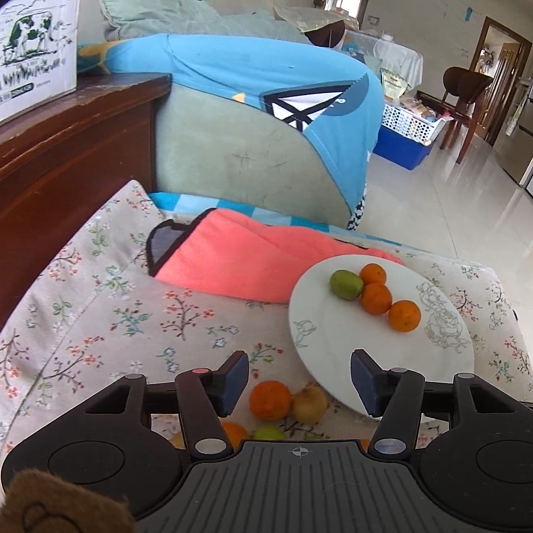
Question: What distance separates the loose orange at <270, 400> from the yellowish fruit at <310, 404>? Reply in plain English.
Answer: Straight-line distance, the loose orange at <270, 400> to the yellowish fruit at <310, 404>: 3.0 cm.

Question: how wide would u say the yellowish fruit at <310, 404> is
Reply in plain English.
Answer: In reality, the yellowish fruit at <310, 404> is 3.0 cm wide.

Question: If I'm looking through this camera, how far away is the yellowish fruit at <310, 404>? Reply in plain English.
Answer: The yellowish fruit at <310, 404> is at a depth of 21.3 cm.

